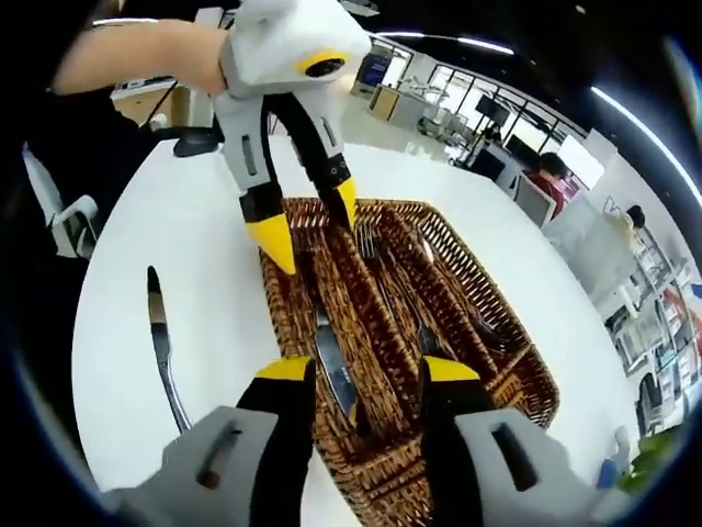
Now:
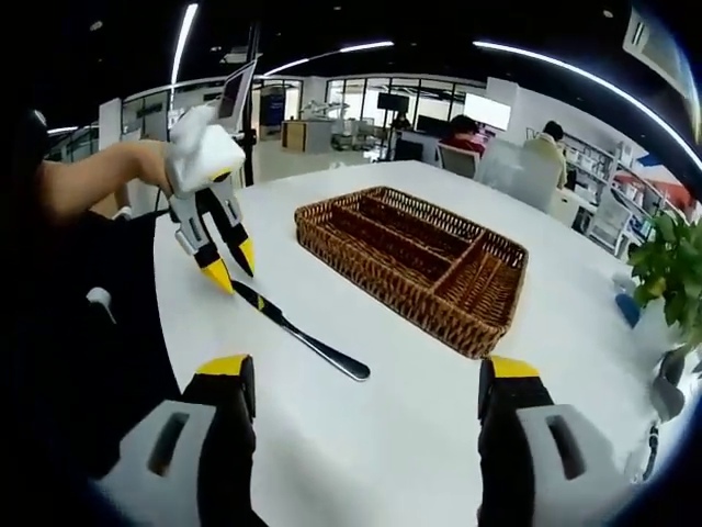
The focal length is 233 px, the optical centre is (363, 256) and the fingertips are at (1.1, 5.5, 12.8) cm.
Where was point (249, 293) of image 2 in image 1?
[152, 289]
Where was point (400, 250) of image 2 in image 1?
[381, 342]
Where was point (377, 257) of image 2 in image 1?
[346, 328]
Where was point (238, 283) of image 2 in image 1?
[151, 268]
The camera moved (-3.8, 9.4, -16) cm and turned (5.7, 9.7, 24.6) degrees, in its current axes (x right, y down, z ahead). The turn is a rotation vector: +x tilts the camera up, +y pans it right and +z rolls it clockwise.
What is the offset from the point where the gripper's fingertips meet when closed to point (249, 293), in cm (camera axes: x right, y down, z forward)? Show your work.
Same point in image 1: (152, 289)
Lens distortion: too large to triangulate
Estimated depth: about 27.4 cm
Right of the camera: about -14.9 cm
Down from the camera: about 4.8 cm
From the fingertips = (right, down, depth) - fingertips = (-14.9, 4.8, 27.4) - (1.1, 5.5, 12.8) = (-16.0, -0.7, 14.6) cm
If I closed now, would that point be between the fingertips? no
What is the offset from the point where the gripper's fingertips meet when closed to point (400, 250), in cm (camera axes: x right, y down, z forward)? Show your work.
Same point in image 1: (381, 342)
Lens distortion: small
Without the rotation = (381, 342) rotated by (-5.7, -9.7, -24.6) degrees = (383, 360)
Shift in y = 360 - 250 = 110 px
Pixels from centre = 360 - 256 = 104 px
Depth = (focal length * move down - pixels from centre * move ahead) / shift = (233 * 9.4 - 104 * (-16)) / 110 = (2190.2 - (-1664)) / 110 = 3854.2 / 110 = 35.0 cm
Right of the camera = (x - centre x) * depth / focal length = (400 - 363) * 35.0 / 233 = 5.6 cm
Down from the camera = (y - centre y) * depth / focal length = (250 - 256) * 35.0 / 233 = -0.9 cm
From the fingertips = (right, down, depth) - fingertips = (5.6, -0.9, 35.0) - (1.1, 5.5, 12.8) = (4.5, -6.4, 22.2) cm
If I closed now, would that point be between the fingertips? no
